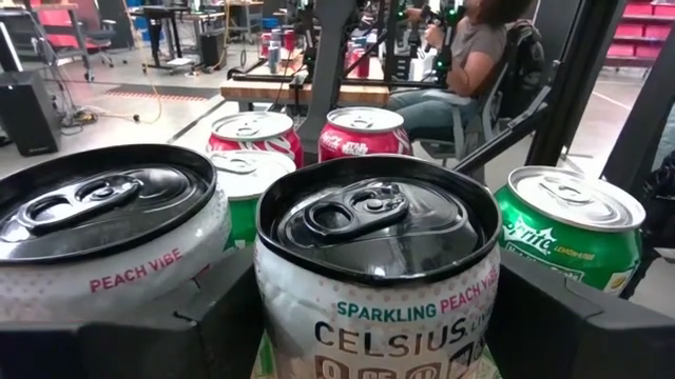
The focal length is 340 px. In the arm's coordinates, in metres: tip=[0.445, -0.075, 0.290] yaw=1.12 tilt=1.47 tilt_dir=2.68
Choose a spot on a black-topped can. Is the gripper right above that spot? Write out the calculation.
Black-topped can: at (116, 216)
Going straight down, the gripper lands at: (371, 251)
Error right in the picture ~ -0.062 m
Error up in the picture ~ -0.023 m, ignoring height (the point only appears above the landing spot because of the viewpoint)
Picture right, in the arm's axes = (cos(yaw), sin(yaw)) = (cos(1.12), sin(1.12)) = (0.436, 0.900)
Picture up, in the arm's axes = (-sin(yaw), cos(yaw)) = (-0.900, 0.436)
Move = error right * picture right + error up * picture up = -0.062 * (0.436, 0.900) + (-0.023) * (-0.900, 0.436) = (-0.006, -0.066) m
Target = tip + move = (0.445, -0.075) + (-0.006, -0.066) = (0.439, -0.141) m
Distance to move = sqrt((-0.006)**2 + (-0.066)**2) = 0.066 m
Lined up (within 0.02 m)? 0.066 >= 0.02, so no
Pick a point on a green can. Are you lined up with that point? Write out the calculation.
Green can: at (249, 168)
Going straight down, the gripper lands at: (371, 251)
Error right in the picture ~ -0.053 m
Error up in the picture ~ 0.061 m
Picture right, in the arm's axes = (cos(yaw), sin(yaw)) = (cos(1.12), sin(1.12)) = (0.436, 0.900)
Picture up, in the arm's axes = (-sin(yaw), cos(yaw)) = (-0.900, 0.436)
Move = error right * picture right + error up * picture up = -0.053 * (0.436, 0.900) + 0.061 * (-0.900, 0.436) = (-0.078, -0.021) m
Target = tip + move = (0.445, -0.075) + (-0.078, -0.021) = (0.367, -0.096) m
Distance to move = sqrt((-0.078)**2 + (-0.021)**2) = 0.081 m
Lined up (within 0.02 m)? 0.081 >= 0.02, so no
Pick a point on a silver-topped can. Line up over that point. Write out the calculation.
Silver-topped can: at (362, 132)
Going straight down, the gripper lands at: (371, 251)
Error right in the picture ~ 0.005 m, ignoring height (the point only appears left of the landing spot because of the viewpoint)
Error up in the picture ~ 0.128 m
Picture right, in the arm's axes = (cos(yaw), sin(yaw)) = (cos(1.12), sin(1.12)) = (0.436, 0.900)
Picture up, in the arm's axes = (-sin(yaw), cos(yaw)) = (-0.900, 0.436)
Move = error right * picture right + error up * picture up = 0.005 * (0.436, 0.900) + 0.128 * (-0.900, 0.436) = (-0.113, 0.060) m
Target = tip + move = (0.445, -0.075) + (-0.113, 0.060) = (0.332, -0.015) m
Distance to move = sqrt((-0.113)**2 + 0.060**2) = 0.128 m
Lined up to begin with (within 0.02 m)? 0.128 >= 0.02, so no
